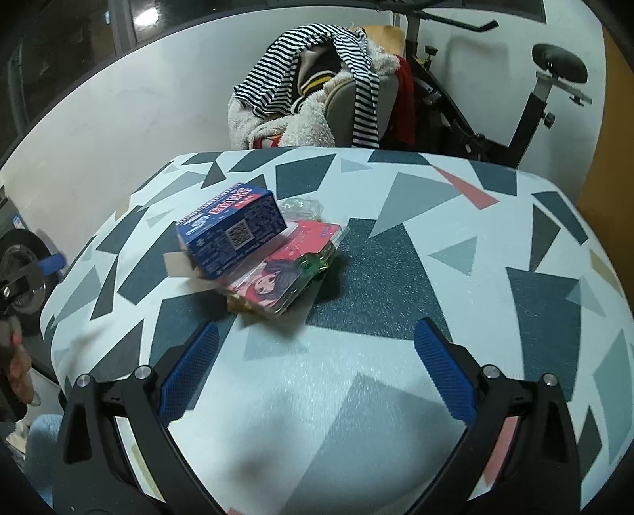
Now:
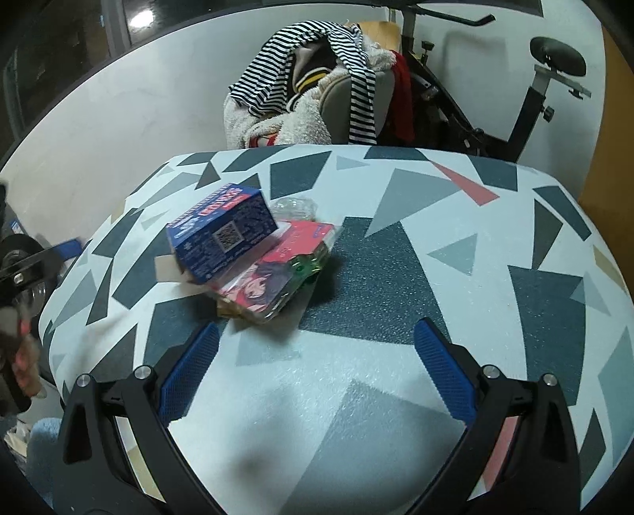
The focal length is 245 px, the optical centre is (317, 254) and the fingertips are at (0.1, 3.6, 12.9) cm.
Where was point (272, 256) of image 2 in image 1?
[281, 254]
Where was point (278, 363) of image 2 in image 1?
[286, 357]
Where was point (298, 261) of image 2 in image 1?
[306, 259]
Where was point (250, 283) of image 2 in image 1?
[259, 280]
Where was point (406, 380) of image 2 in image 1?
[408, 374]
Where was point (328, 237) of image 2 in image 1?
[335, 237]
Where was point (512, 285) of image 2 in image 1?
[510, 286]
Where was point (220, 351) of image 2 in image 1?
[224, 349]
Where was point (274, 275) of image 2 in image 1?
[283, 272]
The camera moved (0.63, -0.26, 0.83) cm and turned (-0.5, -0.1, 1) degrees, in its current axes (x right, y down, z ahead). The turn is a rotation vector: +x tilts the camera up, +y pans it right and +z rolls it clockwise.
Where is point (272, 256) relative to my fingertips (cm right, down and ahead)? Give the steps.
Same point in image 1: (281, 254)
Lens distortion: small
With the camera's turn undone = (281, 254) rotated by (0.5, 0.1, -1) degrees = (281, 252)
Disparity in x = 281 - 272 = 9 px, too small to triangulate
Depth ≈ 19.7 cm
Right of the camera = (x - centre x) × depth / focal length = (272 - 317) × 19.7 / 245 = -3.6 cm
Down from the camera = (y - centre y) × depth / focal length = (256 - 254) × 19.7 / 245 = 0.2 cm
Offset = (right, down, depth) - fingertips = (-3.6, 0.2, 19.7) - (0.1, 3.6, 12.9) = (-3.7, -3.4, 6.8) cm
Would closing now pinch that exact spot? no
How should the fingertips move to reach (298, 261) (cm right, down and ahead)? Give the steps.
Same point in image 1: (306, 259)
Lens distortion: small
With the camera's turn undone = (306, 259) rotated by (0.5, 0.1, -1) degrees = (307, 257)
Disparity in x = 307 - 298 = 9 px, too small to triangulate
Depth ≈ 18.3 cm
Right of the camera = (x - centre x) × depth / focal length = (298 - 317) × 18.3 / 245 = -1.4 cm
Down from the camera = (y - centre y) × depth / focal length = (261 - 254) × 18.3 / 245 = 0.5 cm
Offset = (right, down, depth) - fingertips = (-1.4, 0.5, 18.3) - (0.1, 3.6, 12.9) = (-1.5, -3.1, 5.4) cm
Would closing now pinch that exact spot? no
